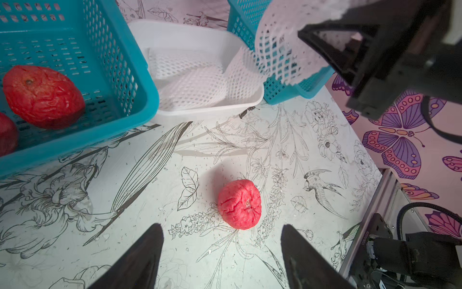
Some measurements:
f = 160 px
With the teal basket @ column 71, row 36 as the reference, the white plastic tub @ column 154, row 34 lies to the right in the picture.
Gripper direction (vertical, image) to get away from the white plastic tub @ column 154, row 34: down.
If the robot picked up the red apple @ column 44, row 97, it would carry it to the white plastic tub @ column 154, row 34 by moving it to the right in the frame.
Sliding the red apple @ column 44, row 97 over to the teal basket @ column 71, row 36 would move it in the image in this vertical direction: up.
